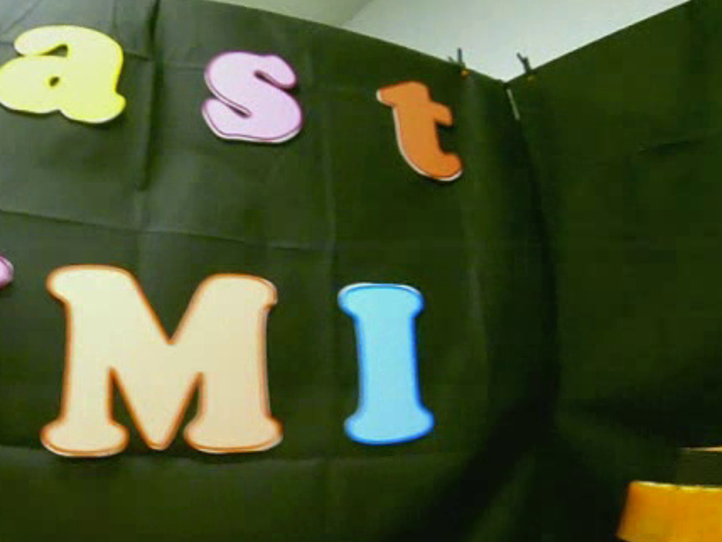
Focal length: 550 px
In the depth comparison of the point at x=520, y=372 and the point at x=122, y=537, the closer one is the point at x=122, y=537.
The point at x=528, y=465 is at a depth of thirty-four inches.
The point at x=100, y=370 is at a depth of twenty-four inches.
